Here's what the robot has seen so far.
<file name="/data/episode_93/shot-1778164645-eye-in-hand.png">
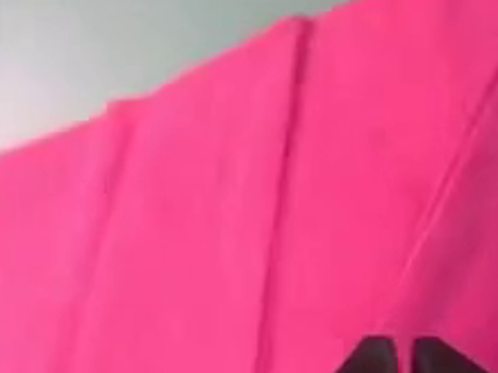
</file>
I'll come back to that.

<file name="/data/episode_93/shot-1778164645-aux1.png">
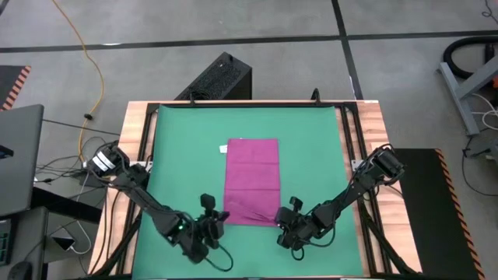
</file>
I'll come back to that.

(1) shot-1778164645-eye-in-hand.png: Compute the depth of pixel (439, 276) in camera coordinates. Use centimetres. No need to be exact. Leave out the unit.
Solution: 22
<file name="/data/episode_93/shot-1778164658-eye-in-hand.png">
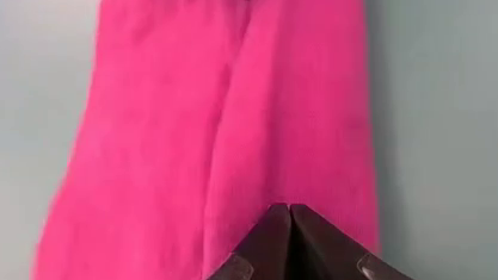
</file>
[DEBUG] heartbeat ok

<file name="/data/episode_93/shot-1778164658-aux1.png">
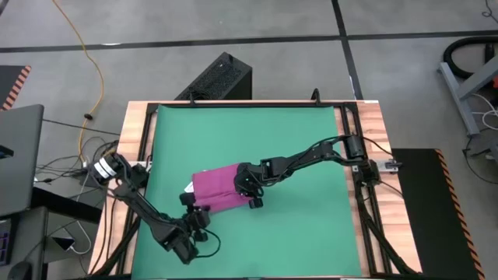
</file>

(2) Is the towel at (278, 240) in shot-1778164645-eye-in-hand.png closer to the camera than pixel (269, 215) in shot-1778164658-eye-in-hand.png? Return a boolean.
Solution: False
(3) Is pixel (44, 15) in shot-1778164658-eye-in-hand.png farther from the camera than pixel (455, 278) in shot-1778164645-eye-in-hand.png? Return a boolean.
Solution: True
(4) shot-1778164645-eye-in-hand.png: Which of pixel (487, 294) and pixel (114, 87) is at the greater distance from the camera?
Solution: pixel (114, 87)
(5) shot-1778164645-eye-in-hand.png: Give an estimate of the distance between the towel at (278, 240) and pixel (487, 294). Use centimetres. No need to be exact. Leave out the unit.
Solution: 10
